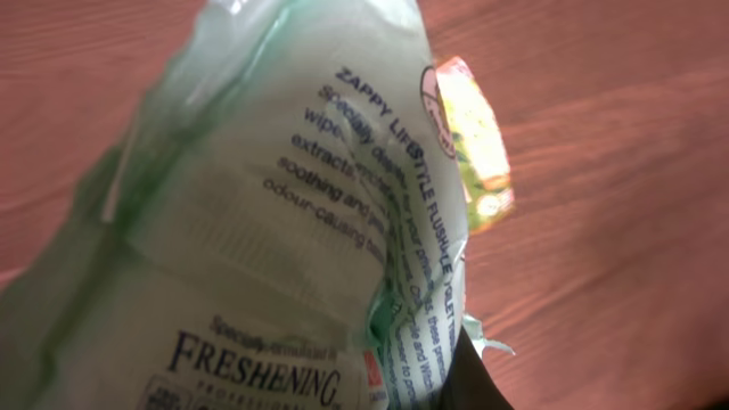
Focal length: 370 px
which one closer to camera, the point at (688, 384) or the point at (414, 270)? The point at (414, 270)
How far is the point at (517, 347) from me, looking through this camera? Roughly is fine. Around 36 cm
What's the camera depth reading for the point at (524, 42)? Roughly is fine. Around 32 cm
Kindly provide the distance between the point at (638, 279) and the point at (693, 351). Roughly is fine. Around 12 cm
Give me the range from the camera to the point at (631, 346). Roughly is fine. Around 39 cm
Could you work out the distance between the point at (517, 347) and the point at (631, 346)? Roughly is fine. Around 14 cm
